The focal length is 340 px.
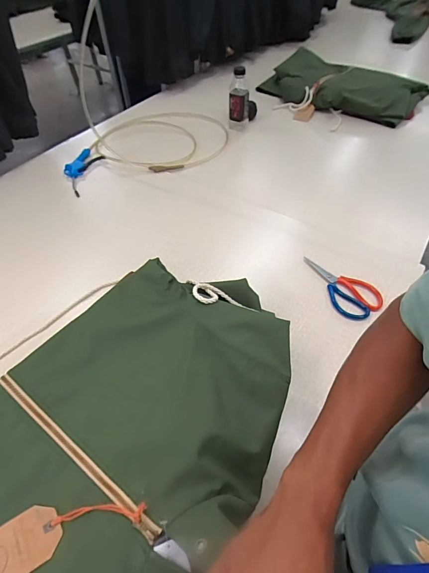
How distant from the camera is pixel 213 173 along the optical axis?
1.279m

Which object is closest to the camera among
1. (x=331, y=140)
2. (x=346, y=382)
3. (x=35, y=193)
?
(x=346, y=382)

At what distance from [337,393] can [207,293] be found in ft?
1.040

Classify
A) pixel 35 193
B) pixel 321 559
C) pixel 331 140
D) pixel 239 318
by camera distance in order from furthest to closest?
1. pixel 331 140
2. pixel 35 193
3. pixel 239 318
4. pixel 321 559

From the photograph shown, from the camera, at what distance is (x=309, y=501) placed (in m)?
0.294

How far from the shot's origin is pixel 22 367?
0.495m

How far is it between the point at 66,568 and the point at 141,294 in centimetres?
36.1

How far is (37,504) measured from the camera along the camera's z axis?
404mm

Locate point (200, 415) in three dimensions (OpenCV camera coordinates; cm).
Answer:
(-1.9, 17.4, 46.1)

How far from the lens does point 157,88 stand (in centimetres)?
169.2

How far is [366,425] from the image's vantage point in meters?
0.322

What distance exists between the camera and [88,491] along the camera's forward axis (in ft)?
1.356

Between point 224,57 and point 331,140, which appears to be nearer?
point 331,140

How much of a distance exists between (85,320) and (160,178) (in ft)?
2.043

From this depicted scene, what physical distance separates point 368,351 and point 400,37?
2.406 m

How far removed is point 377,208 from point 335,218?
268 millimetres

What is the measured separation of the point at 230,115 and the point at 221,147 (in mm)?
139

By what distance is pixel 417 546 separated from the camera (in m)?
0.263

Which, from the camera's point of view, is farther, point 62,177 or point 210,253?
point 62,177

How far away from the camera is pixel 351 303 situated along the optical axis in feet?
2.349

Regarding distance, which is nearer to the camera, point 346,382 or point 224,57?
point 346,382

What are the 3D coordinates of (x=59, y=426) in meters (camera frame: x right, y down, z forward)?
(-0.206, 0.186, 0.456)

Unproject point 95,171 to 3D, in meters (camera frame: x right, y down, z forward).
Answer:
(-0.375, -0.362, 1.077)
